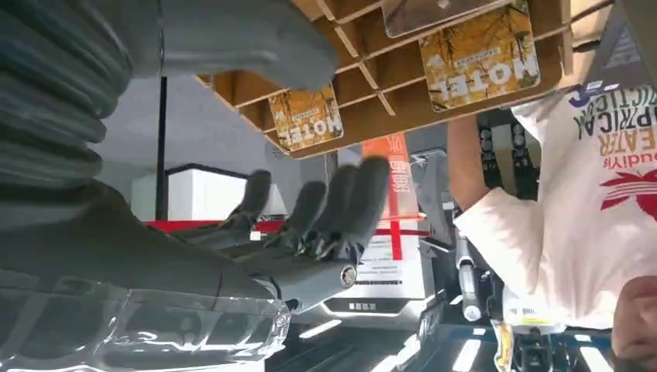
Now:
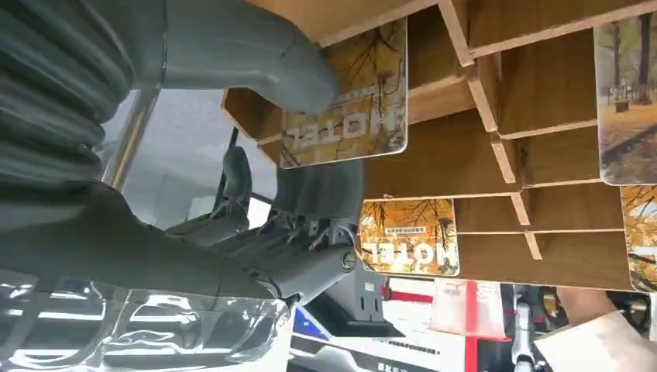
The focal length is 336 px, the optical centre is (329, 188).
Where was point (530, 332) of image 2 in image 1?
[466, 240]
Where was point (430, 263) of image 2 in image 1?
[325, 133]
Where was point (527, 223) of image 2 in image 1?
[376, 87]
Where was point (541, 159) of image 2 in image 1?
[373, 38]
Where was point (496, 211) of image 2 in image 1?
[360, 86]
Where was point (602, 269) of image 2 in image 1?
[429, 112]
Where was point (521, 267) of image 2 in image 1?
[385, 125]
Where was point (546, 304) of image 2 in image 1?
hidden
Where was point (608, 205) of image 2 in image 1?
[419, 64]
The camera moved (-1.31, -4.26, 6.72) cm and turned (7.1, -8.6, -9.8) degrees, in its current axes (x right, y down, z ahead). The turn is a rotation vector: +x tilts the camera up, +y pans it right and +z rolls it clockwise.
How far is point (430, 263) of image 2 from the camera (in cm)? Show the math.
In image 1: (325, 133)
Lens distortion: small
Without the rotation = (325, 133) rotated by (-7.1, 8.6, 9.8) degrees = (381, 179)
Parallax in y = 179 − 263 = -84 px
Pixels from centre = 179 − 188 = -9 px
Depth = (focal length × move down − pixels from centre × move ahead) ÷ parallax = (336 × (-4.26) − (-9) × 6.72) ÷ (-84) = (-1431.36 − (-60.48)) ÷ (-84) = -1370.88 ÷ (-84) = 16.3 cm
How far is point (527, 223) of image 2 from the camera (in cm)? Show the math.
In image 1: (376, 87)
Lens distortion: small
Without the rotation = (376, 87) rotated by (-7.1, 8.6, 9.8) degrees = (440, 142)
Parallax in x = 440 − 527 = -87 px
Pixels from centre = 440 − 329 = 111 px
Depth = (focal length × move right − pixels from centre × move ahead) ÷ parallax = (336 × (-1.31) − 111 × 6.72) ÷ (-87) = (-440.16 − 745.92) ÷ (-87) = -1186.08 ÷ (-87) = 13.6 cm
